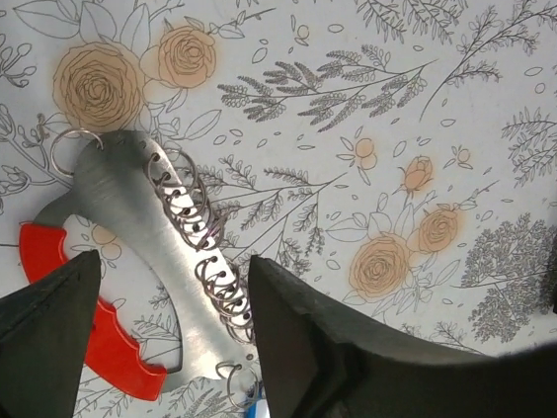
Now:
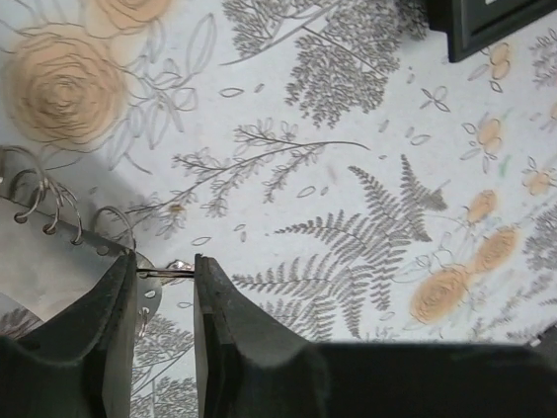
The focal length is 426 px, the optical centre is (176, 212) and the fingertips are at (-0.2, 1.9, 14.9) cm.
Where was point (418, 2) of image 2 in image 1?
[550, 294]
